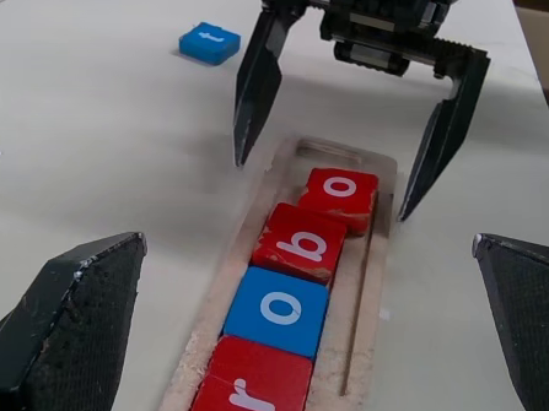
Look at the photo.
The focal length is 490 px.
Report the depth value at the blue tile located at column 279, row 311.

Roughly 0.169m.

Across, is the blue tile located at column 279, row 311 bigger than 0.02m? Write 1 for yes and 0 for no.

1

